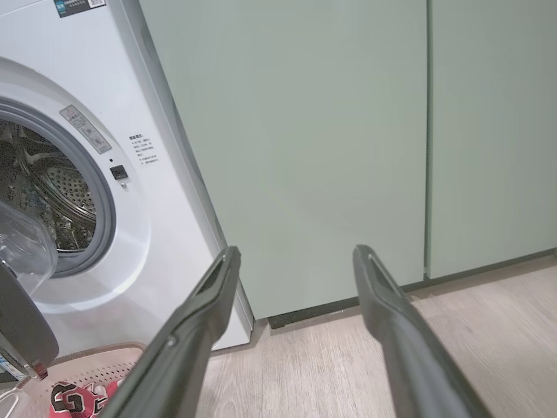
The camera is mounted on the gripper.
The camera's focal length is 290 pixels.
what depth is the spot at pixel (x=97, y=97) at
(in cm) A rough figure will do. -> I'd say 45 centimetres.
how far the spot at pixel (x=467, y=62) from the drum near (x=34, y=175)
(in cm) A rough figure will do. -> Close to 84 centimetres.
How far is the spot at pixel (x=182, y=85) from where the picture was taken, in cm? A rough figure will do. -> 46 centimetres or so.
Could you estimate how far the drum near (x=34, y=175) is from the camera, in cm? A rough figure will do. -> It's about 60 centimetres away.
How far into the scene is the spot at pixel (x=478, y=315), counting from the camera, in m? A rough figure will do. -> About 0.63 metres.
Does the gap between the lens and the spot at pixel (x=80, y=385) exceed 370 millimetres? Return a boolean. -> True
